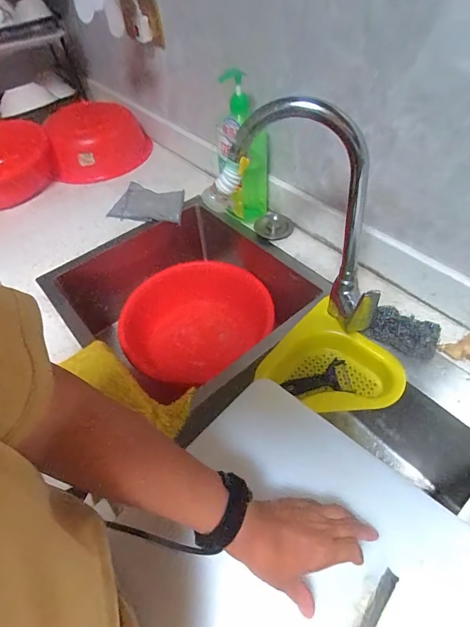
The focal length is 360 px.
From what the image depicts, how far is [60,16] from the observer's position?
115.7cm

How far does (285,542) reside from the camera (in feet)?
1.15

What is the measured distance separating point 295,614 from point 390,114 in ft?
2.19

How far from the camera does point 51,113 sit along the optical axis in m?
1.23

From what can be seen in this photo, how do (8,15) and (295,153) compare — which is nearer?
(295,153)

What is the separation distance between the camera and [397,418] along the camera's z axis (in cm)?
62.6

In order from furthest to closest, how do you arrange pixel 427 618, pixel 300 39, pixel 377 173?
1. pixel 300 39
2. pixel 377 173
3. pixel 427 618

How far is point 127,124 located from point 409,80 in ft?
3.03

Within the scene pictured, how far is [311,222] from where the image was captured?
80.2cm

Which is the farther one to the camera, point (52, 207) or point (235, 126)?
point (52, 207)

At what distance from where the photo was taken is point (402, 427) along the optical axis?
24.99 inches

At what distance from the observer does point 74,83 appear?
127.4 cm

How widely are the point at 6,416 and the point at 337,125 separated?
445mm

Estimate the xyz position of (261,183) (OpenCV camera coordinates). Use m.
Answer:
(0.060, -0.296, 0.817)

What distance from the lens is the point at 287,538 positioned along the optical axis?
353 mm

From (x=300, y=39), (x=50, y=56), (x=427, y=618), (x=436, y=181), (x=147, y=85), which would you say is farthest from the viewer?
(x=50, y=56)

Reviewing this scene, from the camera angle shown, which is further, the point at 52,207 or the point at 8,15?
the point at 8,15

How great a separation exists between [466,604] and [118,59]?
1.42 meters

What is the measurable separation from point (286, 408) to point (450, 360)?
283 millimetres

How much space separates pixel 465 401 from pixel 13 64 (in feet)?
5.35

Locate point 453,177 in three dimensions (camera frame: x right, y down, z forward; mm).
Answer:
(318, -199, 522)

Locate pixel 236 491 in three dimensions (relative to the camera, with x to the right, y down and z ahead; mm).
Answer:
(2, 178, 357)

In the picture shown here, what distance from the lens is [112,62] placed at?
43.85 inches
